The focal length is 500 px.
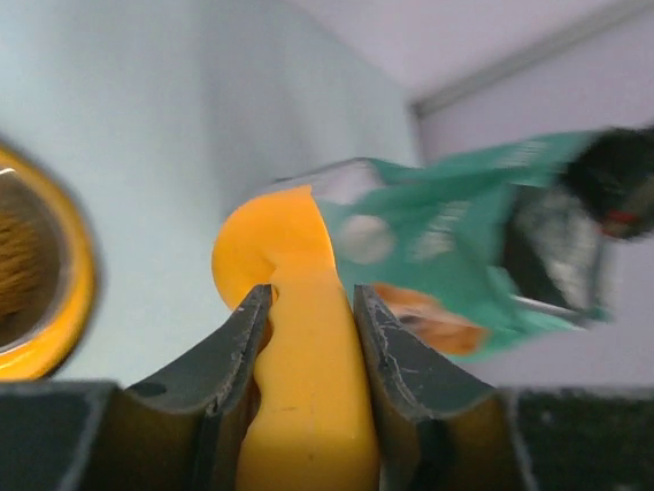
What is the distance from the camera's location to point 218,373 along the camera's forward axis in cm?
8.3

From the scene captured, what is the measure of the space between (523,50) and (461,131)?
194mm

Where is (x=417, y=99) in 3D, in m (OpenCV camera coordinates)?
(0.201, -0.323, 1.089)

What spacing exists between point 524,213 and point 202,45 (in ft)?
1.499

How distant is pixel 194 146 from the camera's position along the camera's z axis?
21.89 inches

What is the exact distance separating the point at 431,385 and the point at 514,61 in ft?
3.403

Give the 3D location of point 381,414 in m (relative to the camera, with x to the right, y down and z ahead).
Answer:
(0.008, 0.026, 0.076)

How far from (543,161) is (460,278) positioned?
0.096 meters

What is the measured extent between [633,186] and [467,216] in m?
0.104

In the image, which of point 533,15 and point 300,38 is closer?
point 300,38

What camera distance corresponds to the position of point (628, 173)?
31.9 cm

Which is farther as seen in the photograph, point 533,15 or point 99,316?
point 533,15

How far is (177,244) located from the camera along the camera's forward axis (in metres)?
0.504

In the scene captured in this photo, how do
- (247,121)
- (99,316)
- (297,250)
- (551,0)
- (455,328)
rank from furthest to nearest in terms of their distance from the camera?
(551,0) → (247,121) → (99,316) → (455,328) → (297,250)

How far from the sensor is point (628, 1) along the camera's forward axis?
33.52 inches

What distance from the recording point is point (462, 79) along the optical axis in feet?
3.383

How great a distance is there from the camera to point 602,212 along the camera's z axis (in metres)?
0.330

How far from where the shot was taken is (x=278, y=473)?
79 mm

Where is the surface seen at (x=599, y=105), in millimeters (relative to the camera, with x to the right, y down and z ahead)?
(487, -251, 876)

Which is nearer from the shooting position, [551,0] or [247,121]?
[247,121]

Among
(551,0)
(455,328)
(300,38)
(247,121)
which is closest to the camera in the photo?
(455,328)

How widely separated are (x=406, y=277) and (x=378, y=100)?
2.084 ft

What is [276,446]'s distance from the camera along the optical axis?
8.0 cm
